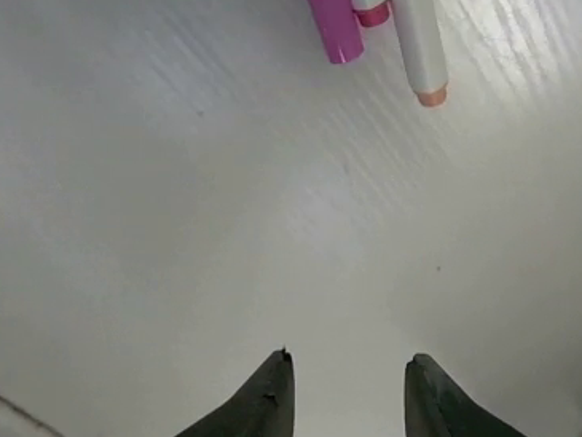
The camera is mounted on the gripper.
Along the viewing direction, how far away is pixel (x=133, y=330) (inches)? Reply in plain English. That's 12.1 inches.
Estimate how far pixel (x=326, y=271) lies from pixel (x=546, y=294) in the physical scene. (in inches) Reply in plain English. roughly 3.9 inches
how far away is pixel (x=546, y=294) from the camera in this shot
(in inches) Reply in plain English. It's about 10.7 inches away.
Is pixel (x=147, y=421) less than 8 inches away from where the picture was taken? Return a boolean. False
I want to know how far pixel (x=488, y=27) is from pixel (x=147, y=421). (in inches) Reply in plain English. Roughly 10.4 inches.
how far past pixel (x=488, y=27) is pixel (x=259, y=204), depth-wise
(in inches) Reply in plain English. 1.9 inches behind.
